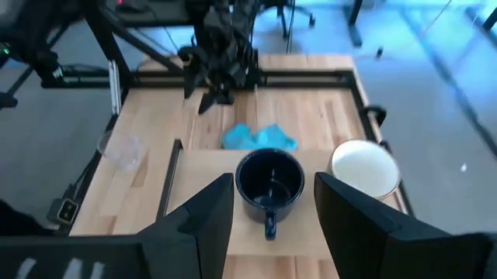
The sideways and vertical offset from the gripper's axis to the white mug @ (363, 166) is 14.4 cm right and 10.2 cm down.
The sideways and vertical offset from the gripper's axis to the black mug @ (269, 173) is 1.9 cm right and 15.0 cm down.
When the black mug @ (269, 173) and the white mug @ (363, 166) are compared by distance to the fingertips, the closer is the white mug.
